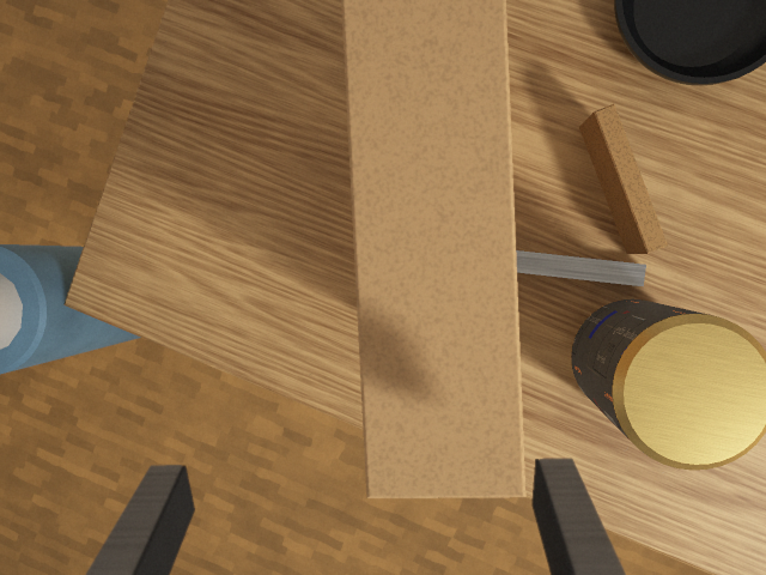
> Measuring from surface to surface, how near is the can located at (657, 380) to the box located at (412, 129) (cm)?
5.9cm
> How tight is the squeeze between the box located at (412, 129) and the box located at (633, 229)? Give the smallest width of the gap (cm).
6.9cm
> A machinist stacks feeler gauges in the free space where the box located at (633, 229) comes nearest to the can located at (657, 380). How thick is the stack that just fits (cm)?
2.8cm
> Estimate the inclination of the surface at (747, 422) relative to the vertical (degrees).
90°
